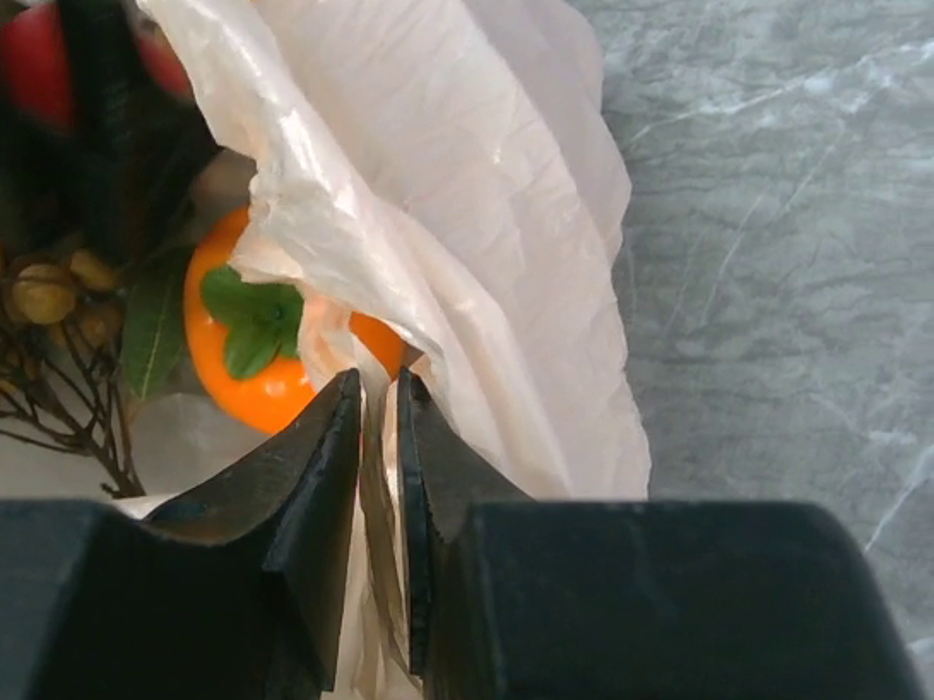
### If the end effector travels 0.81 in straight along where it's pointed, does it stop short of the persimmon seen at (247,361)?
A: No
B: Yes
B

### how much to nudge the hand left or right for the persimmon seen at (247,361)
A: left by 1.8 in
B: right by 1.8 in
A

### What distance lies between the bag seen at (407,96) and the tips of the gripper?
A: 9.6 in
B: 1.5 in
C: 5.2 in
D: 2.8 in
D

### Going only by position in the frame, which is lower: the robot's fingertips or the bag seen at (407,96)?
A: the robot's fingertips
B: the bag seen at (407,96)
A

